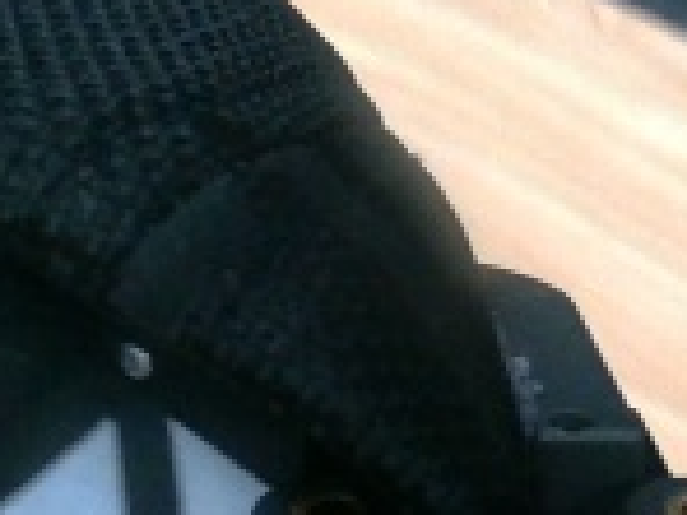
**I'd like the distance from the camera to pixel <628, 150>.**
388 millimetres

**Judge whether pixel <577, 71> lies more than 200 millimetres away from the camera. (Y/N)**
Y

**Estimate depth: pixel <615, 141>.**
391 millimetres

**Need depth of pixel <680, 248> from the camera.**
351 millimetres

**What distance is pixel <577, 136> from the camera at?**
390 millimetres

